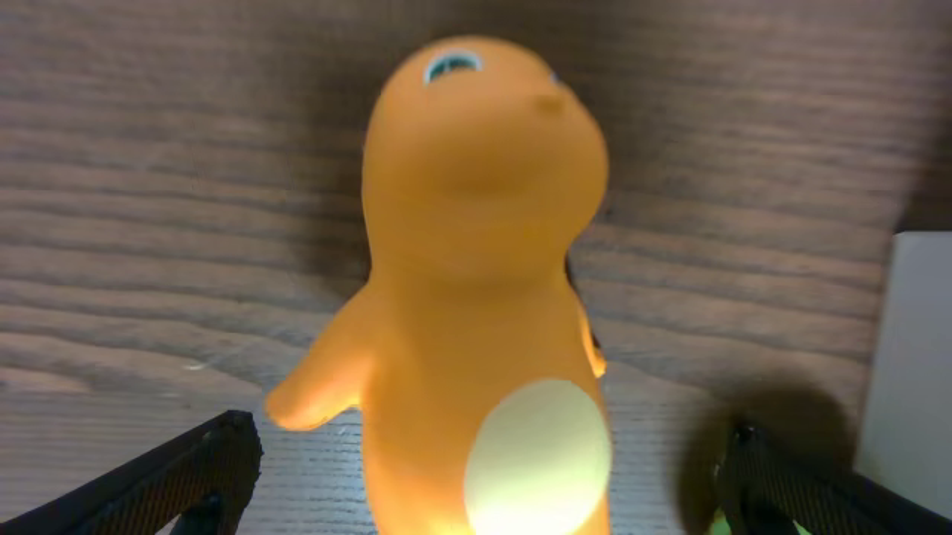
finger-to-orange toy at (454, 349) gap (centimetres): 2
